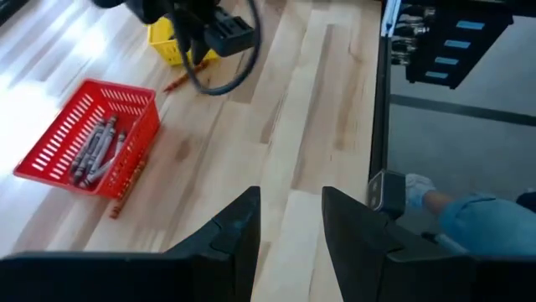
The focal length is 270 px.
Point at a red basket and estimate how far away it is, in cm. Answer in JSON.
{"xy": [101, 100], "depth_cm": 39.9}
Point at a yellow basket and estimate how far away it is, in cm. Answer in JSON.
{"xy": [161, 29], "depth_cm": 46.5}
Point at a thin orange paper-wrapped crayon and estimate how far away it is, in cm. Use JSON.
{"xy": [182, 79], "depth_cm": 44.5}
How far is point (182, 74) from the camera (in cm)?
45.4
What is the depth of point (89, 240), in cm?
32.3
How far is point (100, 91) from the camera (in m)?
0.386
